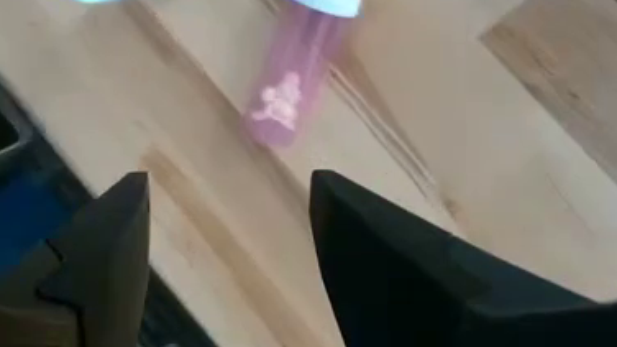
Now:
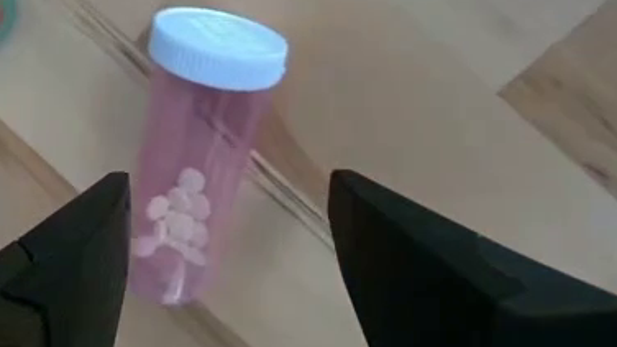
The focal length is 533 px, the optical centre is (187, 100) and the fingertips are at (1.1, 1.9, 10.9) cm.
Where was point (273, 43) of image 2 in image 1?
out of view
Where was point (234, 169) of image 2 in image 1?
[318, 74]
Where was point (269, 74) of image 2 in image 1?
[350, 10]
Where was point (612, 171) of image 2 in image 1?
[539, 88]
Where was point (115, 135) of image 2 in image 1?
[248, 50]
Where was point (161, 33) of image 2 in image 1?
out of view
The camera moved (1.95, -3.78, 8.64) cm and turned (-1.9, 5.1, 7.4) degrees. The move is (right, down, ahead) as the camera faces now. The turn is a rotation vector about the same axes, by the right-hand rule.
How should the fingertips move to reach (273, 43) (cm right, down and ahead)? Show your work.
In image 1: out of view, so can't triangulate
Estimated depth: about 10.1 cm
Right of the camera = (x - centre x) * depth / focal length = (273 - 187) * 10.1 / 533 = 1.6 cm
Down from the camera = (y - centre y) * depth / focal length = (43 - 100) * 10.1 / 533 = -1.1 cm
Offset = (right, down, depth) - fingertips = (1.6, -1.1, 10.1) - (1.1, 1.9, 10.9) = (0.5, -3.0, -0.8) cm
Would the fingertips close on that exact spot? no
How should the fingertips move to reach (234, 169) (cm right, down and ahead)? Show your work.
In image 1: (318, 74)
Lens distortion: small
Corrected for the turn = (318, 74) rotated by (1.9, -5.1, -7.4) degrees = (264, 43)
Shift in y = 43 - 169 = -126 px
Pixels from centre = 43 - 100 = -57 px
Depth = (focal length * move down - pixels from centre * move ahead) / shift = (533 * (-3.78) - (-57) * 8.64) / (-126) = (-2014.74 - (-492.48)) / (-126) = -1522.26 / (-126) = 12.1 cm
Right of the camera = (x - centre x) * depth / focal length = (234 - 187) * 12.1 / 533 = 1.1 cm
Down from the camera = (y - centre y) * depth / focal length = (169 - 100) * 12.1 / 533 = 1.6 cm
Offset = (right, down, depth) - fingertips = (1.1, 1.6, 12.1) - (1.1, 1.9, 10.9) = (0.0, -0.3, 1.2) cm
Would the fingertips close on that exact spot? maybe
